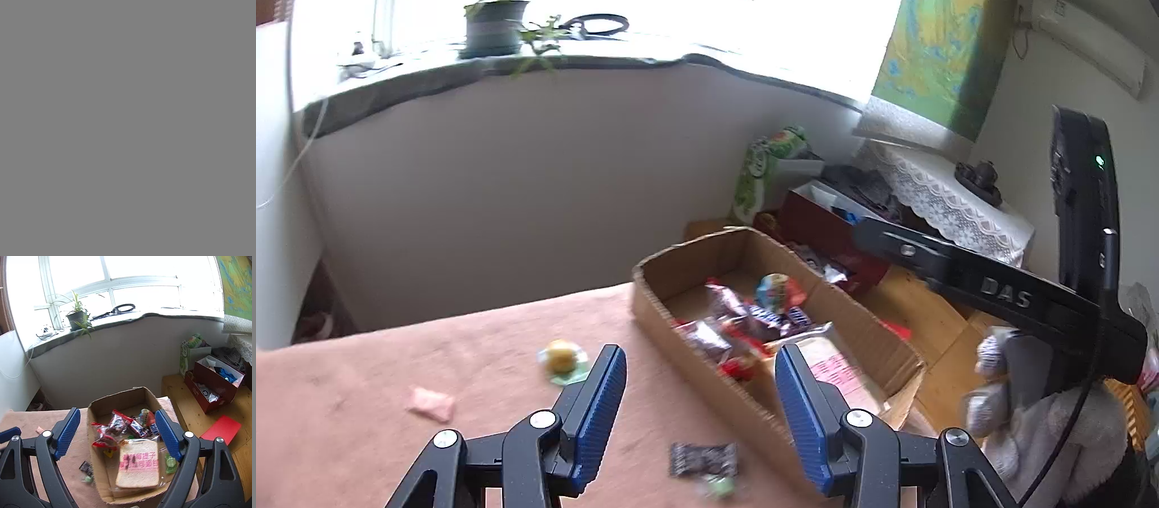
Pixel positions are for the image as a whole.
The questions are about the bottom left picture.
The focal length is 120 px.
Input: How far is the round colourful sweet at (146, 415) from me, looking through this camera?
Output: 272 millimeters.
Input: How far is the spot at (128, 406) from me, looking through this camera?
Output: 356 millimeters.
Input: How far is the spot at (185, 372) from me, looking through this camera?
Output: 721 millimeters.
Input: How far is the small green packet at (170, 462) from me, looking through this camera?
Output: 197 millimeters.
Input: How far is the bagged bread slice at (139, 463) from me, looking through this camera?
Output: 184 millimeters.
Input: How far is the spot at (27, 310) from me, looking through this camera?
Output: 602 millimeters.
